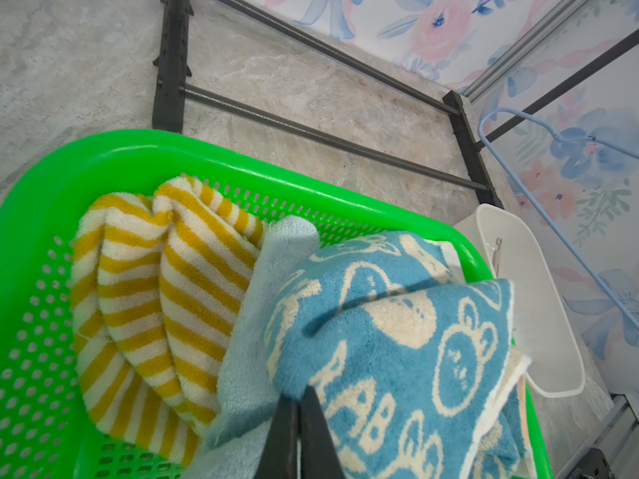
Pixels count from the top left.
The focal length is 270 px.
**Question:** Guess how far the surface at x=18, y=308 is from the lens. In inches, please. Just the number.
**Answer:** 4.3

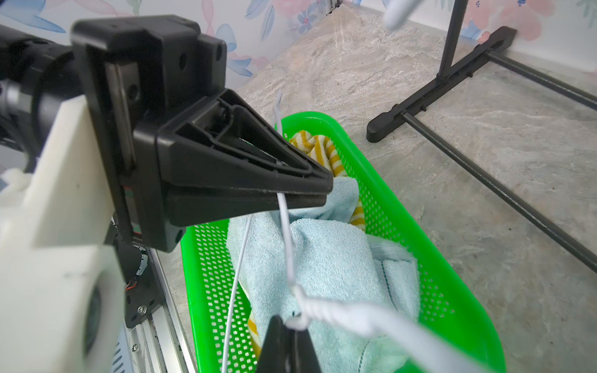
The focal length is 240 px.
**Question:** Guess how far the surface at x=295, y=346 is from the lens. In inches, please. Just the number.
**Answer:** 2.9

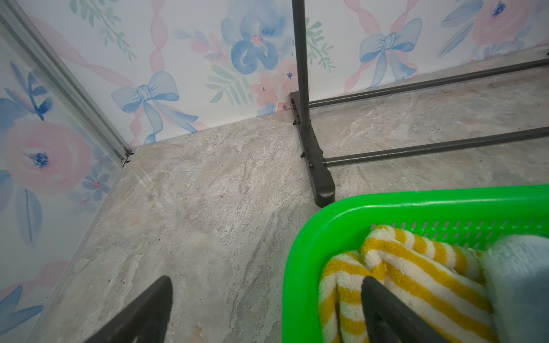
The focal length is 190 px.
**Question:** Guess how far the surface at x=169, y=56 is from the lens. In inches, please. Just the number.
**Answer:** 15.4

